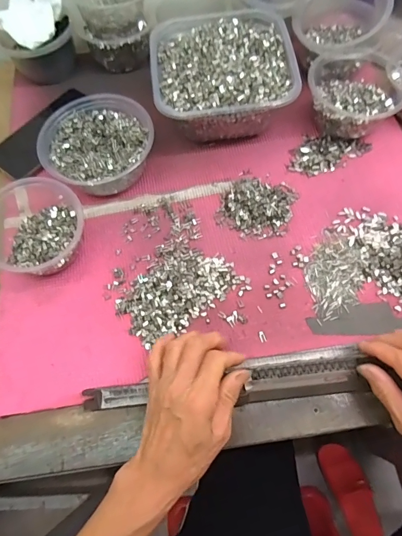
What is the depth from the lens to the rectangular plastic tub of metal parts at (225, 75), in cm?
49.4
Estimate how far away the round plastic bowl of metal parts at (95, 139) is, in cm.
47.2
